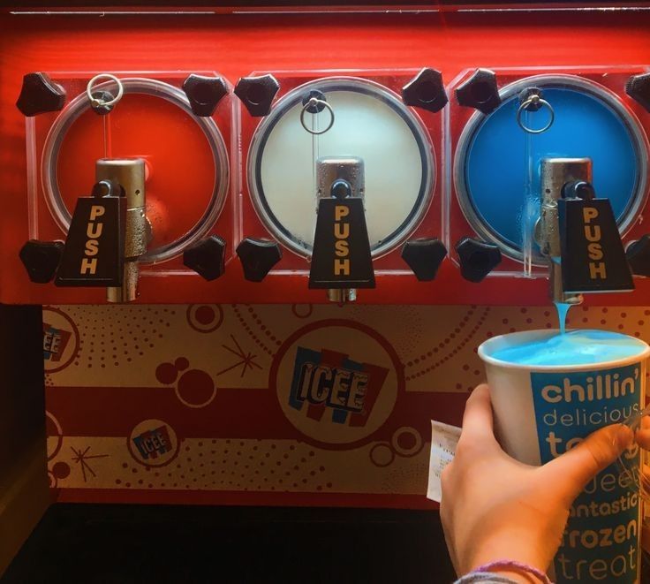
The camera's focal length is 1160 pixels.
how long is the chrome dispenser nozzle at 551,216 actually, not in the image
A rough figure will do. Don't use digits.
Eleven centimetres
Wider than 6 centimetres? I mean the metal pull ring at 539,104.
Nope
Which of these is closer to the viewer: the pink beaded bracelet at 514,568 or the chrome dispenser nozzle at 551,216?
The pink beaded bracelet
